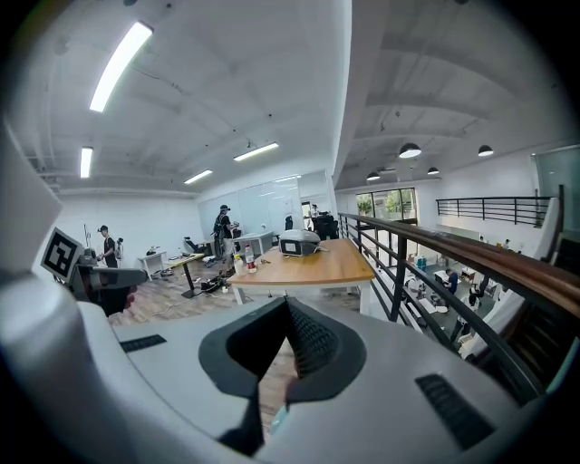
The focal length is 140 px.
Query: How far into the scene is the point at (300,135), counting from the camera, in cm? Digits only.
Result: 370.0
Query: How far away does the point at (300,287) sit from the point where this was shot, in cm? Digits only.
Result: 82.7
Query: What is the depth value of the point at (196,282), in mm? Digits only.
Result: 2753
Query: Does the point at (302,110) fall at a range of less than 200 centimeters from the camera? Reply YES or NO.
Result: NO
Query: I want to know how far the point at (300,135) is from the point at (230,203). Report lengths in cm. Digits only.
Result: 334.7
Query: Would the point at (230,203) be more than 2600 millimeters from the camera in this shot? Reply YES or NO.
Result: YES
